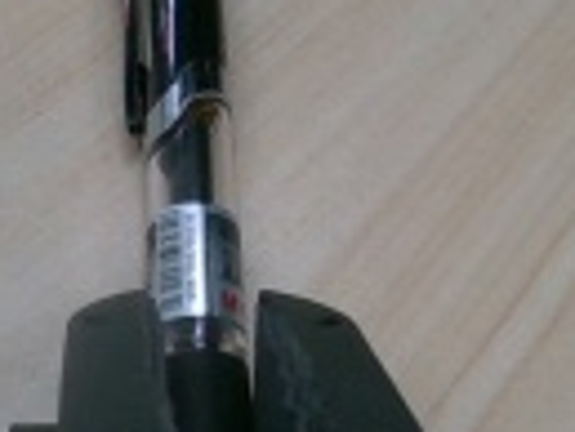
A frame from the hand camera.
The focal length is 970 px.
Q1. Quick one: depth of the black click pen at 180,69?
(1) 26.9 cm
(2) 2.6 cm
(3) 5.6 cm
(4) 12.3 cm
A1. 4

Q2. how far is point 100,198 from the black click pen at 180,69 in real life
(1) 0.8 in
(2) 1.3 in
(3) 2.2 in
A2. 1

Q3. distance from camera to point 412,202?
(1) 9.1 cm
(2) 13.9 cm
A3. 2

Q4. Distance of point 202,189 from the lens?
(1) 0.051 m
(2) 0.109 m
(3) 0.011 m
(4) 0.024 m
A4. 2

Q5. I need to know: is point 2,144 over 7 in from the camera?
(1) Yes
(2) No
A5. 2

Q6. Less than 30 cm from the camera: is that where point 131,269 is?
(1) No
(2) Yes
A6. 2

